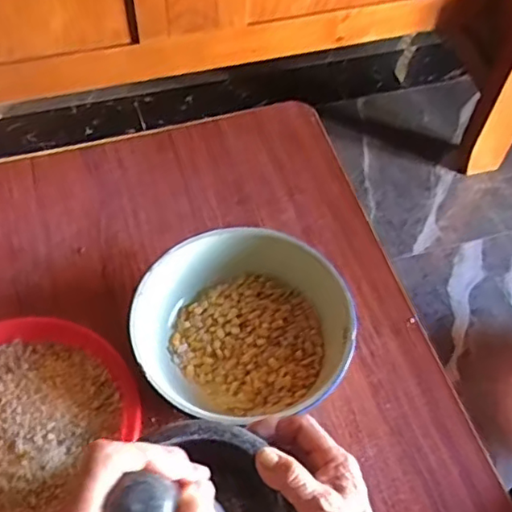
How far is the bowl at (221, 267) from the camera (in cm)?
55.6
